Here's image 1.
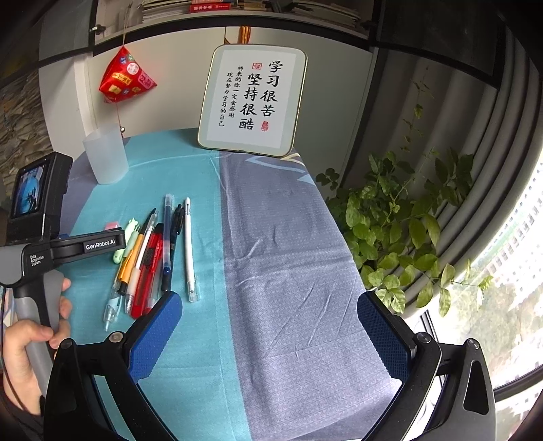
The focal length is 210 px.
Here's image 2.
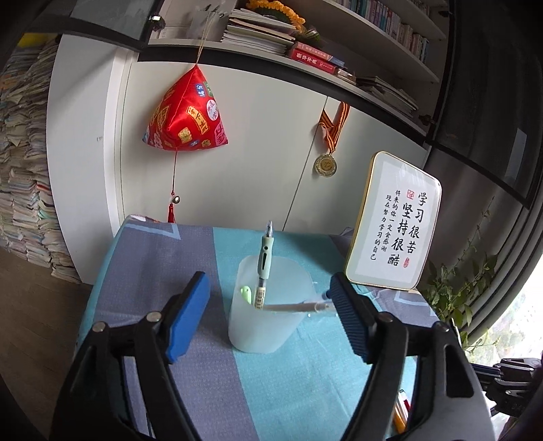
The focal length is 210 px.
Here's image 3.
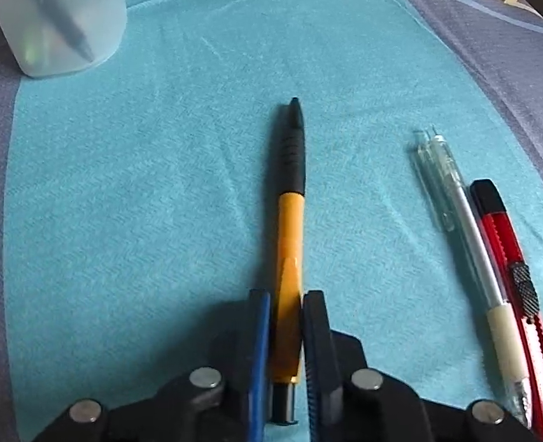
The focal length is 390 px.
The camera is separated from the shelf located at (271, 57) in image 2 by 40.5 centimeters.
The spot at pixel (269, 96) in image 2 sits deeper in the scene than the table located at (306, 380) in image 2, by 26.9 centimeters.
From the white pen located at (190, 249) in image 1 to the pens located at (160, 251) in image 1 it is 3.5 centimeters.
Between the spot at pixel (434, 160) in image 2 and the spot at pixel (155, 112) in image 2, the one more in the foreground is the spot at pixel (155, 112) in image 2.
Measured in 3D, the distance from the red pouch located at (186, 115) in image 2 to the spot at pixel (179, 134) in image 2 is 3.7 centimeters.
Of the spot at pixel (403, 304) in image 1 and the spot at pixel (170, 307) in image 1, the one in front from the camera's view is the spot at pixel (170, 307) in image 1.
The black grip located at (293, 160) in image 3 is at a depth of 15.4 centimeters.
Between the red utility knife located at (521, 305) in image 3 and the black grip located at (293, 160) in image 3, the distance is 10.8 centimeters.
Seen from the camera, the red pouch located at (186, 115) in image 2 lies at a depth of 31.0 centimeters.
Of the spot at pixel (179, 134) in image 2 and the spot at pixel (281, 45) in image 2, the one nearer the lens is the spot at pixel (179, 134) in image 2.
